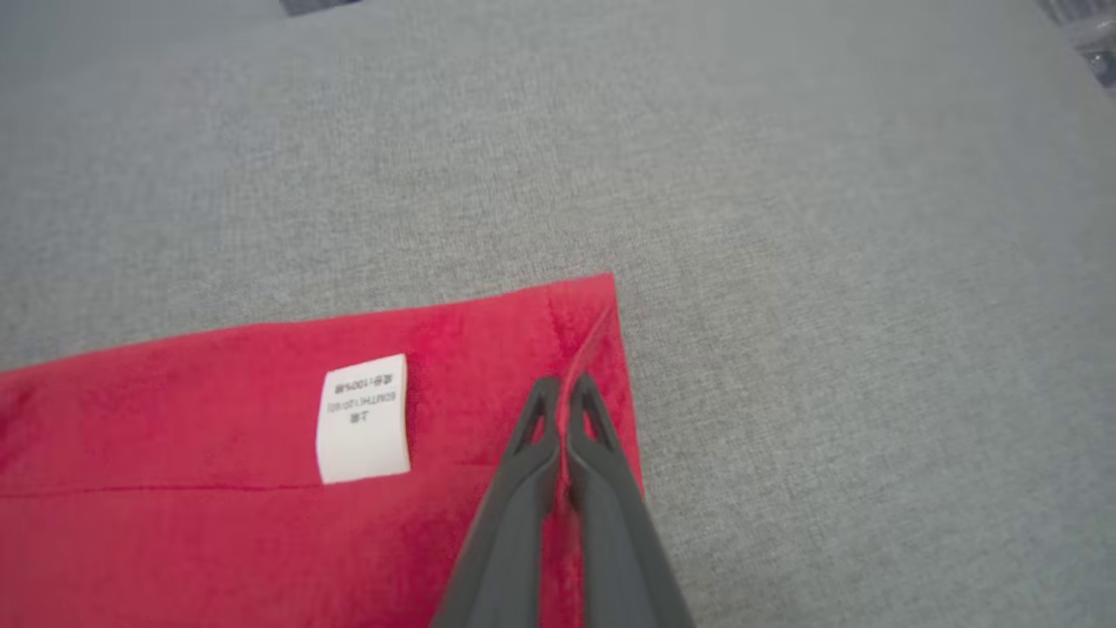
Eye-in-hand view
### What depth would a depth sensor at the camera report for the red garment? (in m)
0.101

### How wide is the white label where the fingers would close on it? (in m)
0.022

